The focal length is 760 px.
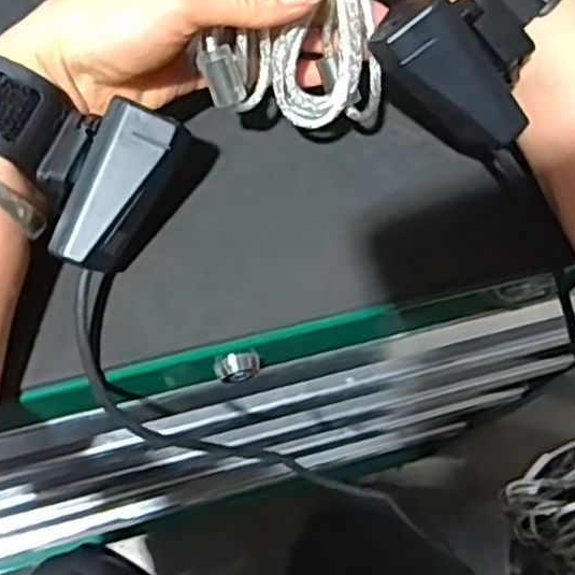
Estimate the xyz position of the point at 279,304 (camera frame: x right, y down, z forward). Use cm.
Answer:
(-0.4, 0.6, 34.6)

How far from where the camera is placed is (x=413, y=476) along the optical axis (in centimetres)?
114.4

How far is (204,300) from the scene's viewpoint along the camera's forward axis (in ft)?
1.121

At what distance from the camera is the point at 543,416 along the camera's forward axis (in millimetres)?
1151

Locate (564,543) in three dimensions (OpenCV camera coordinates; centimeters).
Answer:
(26.9, 24.6, 80.8)

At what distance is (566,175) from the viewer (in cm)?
33.9

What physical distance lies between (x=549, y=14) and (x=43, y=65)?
8.26 inches

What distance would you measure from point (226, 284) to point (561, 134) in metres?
0.159

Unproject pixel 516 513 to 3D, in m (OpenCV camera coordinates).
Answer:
(0.232, 0.226, 0.835)

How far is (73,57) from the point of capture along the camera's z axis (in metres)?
0.283

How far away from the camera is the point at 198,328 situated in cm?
33.7

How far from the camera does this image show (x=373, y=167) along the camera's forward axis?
14.79 inches

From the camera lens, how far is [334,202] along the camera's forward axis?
36.2 centimetres

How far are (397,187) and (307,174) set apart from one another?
44 millimetres

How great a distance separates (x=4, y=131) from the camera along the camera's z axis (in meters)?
0.274

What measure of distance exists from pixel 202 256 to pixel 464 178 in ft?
0.439

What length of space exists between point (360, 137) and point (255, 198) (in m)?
0.066
